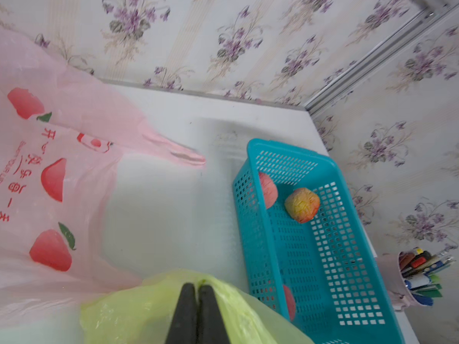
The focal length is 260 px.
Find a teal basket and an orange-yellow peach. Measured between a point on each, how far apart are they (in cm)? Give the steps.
Teal basket: pixel (315, 256), depth: about 55.4 cm
Orange-yellow peach: pixel (303, 202), depth: about 53.9 cm
Difference in the image plane: about 11.7 cm
Depth difference = 55.4 - 53.9 = 1.5 cm
Straight-line distance = sqrt(difference in the image plane^2 + depth difference^2) = sqrt(11.7^2 + 1.5^2) = 11.8 cm
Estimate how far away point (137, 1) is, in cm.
40.9
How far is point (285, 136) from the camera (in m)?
0.718
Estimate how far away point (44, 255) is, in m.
0.325
